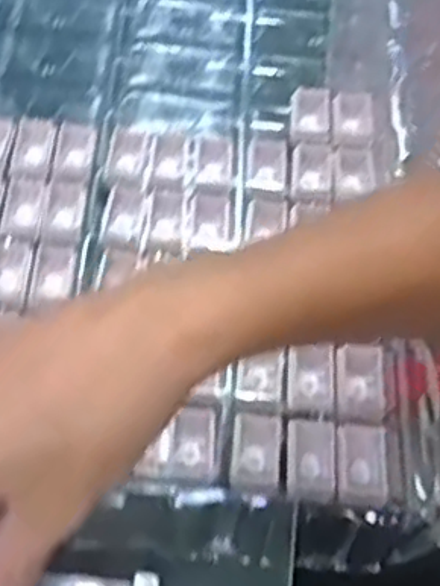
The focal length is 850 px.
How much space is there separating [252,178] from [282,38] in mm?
117

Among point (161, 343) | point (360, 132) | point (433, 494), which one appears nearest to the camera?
point (161, 343)

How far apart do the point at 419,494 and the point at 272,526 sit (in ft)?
0.216

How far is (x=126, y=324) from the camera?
273 millimetres

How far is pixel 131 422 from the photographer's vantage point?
10.97 inches

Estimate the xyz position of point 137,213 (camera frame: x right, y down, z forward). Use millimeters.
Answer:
(-46, -44, 464)

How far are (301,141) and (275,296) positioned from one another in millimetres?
238

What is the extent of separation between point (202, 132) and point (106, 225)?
0.276ft

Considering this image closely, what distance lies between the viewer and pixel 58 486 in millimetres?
285

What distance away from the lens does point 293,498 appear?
1.278 feet

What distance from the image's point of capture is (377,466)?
402 millimetres

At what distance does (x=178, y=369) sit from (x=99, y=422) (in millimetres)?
32

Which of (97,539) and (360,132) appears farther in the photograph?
(360,132)

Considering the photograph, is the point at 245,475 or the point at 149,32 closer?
the point at 245,475

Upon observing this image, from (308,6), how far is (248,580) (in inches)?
14.73

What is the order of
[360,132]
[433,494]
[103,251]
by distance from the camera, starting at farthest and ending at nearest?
1. [360,132]
2. [103,251]
3. [433,494]

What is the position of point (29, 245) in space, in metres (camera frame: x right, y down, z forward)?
(-0.102, -0.025, 0.445)

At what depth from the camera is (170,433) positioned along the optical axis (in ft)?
1.326

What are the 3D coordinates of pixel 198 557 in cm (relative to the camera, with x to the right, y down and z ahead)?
(-1.0, 12.0, 38.3)

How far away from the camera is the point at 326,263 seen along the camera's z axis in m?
0.284

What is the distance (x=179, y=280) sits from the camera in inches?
11.13

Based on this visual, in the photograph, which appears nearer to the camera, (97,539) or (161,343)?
(161,343)

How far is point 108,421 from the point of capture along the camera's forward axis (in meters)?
0.276
